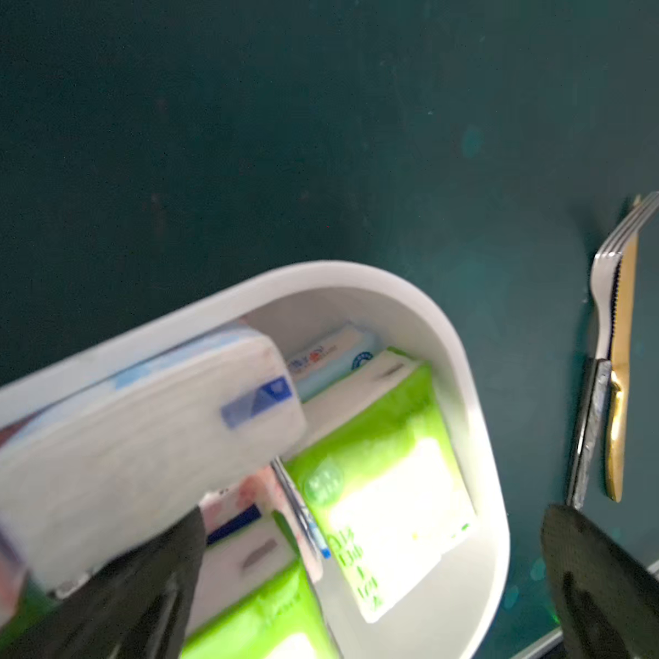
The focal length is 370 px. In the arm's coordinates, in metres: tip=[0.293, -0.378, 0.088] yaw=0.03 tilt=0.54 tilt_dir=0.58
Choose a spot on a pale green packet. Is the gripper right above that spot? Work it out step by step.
Pale green packet: at (377, 479)
Spot straight below the gripper: (352, 496)
Offset right in the image ≈ 0.008 m
Offset up in the image ≈ 0.003 m
Image right, in the arm's axes = (cos(yaw), sin(yaw)) = (cos(0.03), sin(0.03)) = (1.000, 0.030)
Image up, in the arm's axes = (-sin(yaw), cos(yaw)) = (-0.030, 1.000)
Move = offset right · image right + offset up · image up = 0.008 · (1.000, 0.030) + 0.003 · (-0.030, 1.000) = (0.008, 0.003) m
New position = tip + move = (0.293, -0.378) + (0.008, 0.003) = (0.301, -0.375) m
Distance to move = √(0.008² + 0.003²) = 0.009 m
Lined up (within 0.02 m)? 0.009 < 0.02, so yes
